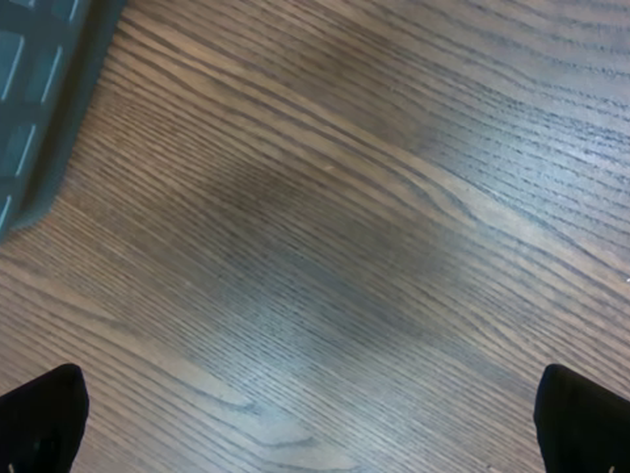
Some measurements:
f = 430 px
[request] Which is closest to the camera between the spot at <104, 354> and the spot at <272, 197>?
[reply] the spot at <272, 197>
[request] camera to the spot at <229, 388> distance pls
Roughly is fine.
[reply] 10 in
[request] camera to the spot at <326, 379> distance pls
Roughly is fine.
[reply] 9 in
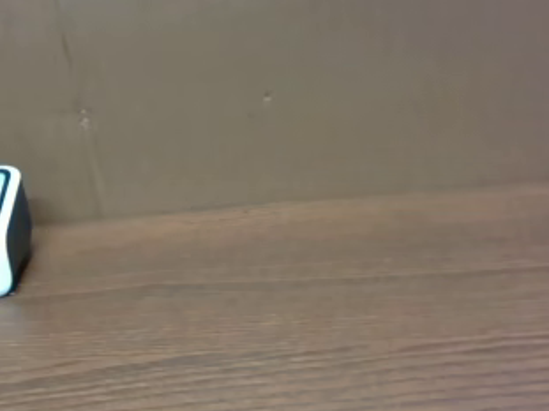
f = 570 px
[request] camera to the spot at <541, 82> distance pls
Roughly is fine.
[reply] 24 in
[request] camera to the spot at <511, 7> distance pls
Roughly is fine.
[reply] 23 in
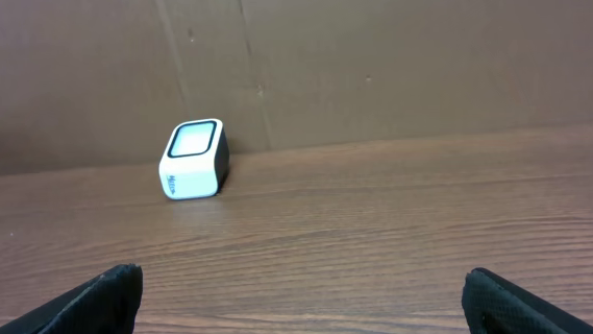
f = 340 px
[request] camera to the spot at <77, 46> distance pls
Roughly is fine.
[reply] 25 in
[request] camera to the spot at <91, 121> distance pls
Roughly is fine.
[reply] 27 in
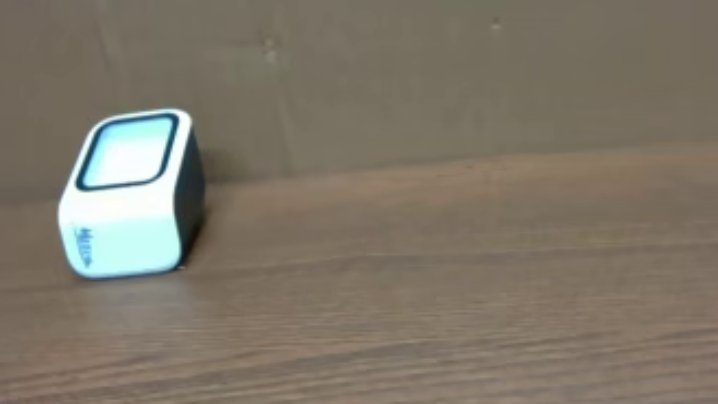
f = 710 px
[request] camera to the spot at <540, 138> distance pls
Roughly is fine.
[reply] 24 in
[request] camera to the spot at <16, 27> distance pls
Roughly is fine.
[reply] 25 in
